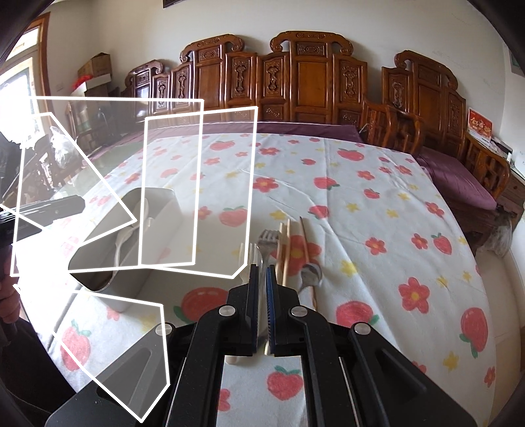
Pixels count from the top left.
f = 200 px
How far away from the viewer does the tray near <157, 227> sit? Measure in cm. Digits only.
26.0
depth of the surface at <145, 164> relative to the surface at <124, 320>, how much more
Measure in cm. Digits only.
34.9
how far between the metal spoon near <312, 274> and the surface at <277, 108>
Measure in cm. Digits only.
118.7
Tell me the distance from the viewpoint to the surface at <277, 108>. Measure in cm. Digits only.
113.4
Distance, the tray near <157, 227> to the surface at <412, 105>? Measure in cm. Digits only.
144.2
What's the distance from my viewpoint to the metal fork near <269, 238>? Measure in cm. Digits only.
27.5
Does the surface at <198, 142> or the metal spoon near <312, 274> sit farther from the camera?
surface at <198, 142>
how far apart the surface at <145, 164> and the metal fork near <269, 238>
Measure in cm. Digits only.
50.3
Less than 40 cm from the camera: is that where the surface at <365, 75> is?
no
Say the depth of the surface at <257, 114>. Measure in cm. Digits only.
118.8
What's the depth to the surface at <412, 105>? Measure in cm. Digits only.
83.8
